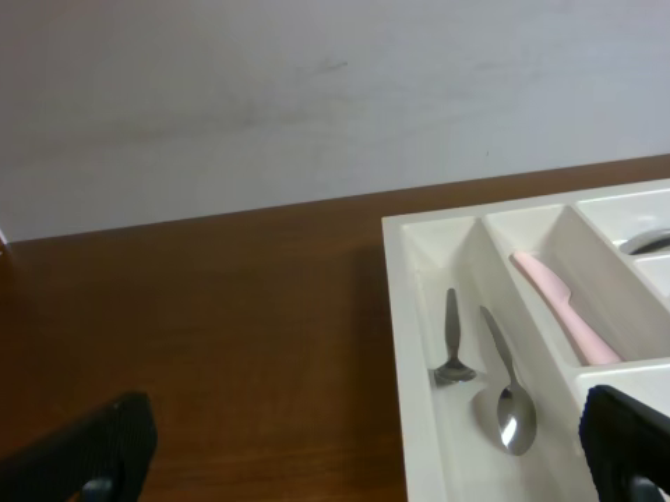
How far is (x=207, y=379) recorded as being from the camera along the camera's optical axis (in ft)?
1.174

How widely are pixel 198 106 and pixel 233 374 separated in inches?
14.15

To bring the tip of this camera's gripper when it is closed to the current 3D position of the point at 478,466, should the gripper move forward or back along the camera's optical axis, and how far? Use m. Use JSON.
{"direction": "forward", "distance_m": 0.154}

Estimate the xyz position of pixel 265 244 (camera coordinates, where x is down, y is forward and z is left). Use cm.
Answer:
(-0.7, 53.7, 7.9)

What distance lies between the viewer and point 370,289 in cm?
42.3

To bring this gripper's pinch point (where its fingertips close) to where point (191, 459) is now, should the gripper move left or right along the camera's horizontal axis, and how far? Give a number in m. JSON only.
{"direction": "left", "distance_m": 0.098}

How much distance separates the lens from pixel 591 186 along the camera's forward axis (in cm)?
52.2

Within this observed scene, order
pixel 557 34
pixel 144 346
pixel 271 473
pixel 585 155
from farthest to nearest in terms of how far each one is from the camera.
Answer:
1. pixel 585 155
2. pixel 557 34
3. pixel 144 346
4. pixel 271 473

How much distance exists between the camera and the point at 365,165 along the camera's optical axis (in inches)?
23.49

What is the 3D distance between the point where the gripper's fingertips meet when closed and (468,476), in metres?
0.188

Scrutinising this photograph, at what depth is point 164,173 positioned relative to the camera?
0.614 m

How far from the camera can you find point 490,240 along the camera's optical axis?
1.219 ft

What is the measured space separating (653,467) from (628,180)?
55.3 centimetres

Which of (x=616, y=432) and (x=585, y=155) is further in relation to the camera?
(x=585, y=155)

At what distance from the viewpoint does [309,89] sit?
557mm

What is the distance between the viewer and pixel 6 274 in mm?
592

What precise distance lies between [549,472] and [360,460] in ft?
0.351

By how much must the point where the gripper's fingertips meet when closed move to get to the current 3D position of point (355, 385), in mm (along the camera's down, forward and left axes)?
(62, 229, -8)

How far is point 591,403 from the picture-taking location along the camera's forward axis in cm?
8.9

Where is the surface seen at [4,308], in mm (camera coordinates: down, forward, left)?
(63, 515, 355)

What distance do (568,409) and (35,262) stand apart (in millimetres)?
634

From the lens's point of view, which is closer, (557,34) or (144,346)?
(144,346)

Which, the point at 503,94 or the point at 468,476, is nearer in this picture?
the point at 468,476

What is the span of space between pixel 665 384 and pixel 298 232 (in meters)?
0.401

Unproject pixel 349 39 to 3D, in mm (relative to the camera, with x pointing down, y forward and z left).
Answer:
(-247, 528, -18)

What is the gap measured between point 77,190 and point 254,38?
31.5 centimetres

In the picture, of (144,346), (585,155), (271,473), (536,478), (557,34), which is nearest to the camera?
(536,478)
